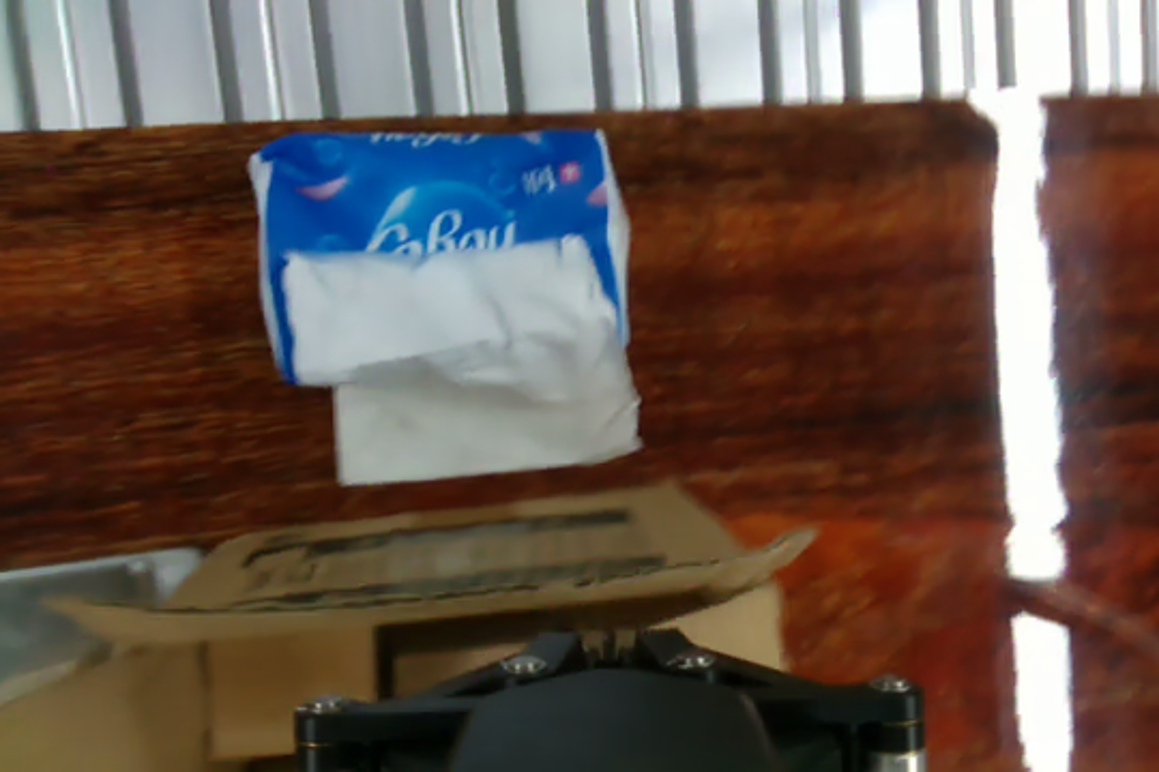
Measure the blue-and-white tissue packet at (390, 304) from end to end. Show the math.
Real size ≈ 14.6 cm
Opposite edges: (264, 315), (625, 285)
Apparent size = √((625 - 264)² + (315 - 285)²) = 362 px
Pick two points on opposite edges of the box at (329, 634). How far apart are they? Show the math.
Real size ≈ 22.9 cm
Opposite edges: (38, 688), (806, 546)
Apparent size = √((806 - 38)² + (688 - 546)²) = 781 px
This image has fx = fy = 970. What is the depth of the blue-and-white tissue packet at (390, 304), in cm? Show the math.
Depth = focal length · real size / apparent size = 970 · 14.6 / 362 = 39.1 cm
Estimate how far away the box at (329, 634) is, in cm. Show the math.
Depth = focal length · real size / apparent size = 970 · 22.9 / 781 = 28.4 cm
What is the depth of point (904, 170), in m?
0.473
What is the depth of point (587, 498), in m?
0.453
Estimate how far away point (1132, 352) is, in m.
0.506
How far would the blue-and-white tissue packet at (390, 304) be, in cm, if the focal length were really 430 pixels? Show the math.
Depth = focal length · real size / apparent size = 430 · 14.6 / 362 = 17.3 cm
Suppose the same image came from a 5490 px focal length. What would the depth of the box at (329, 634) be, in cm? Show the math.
Depth = focal length · real size / apparent size = 5490 · 22.9 / 781 = 161.0 cm
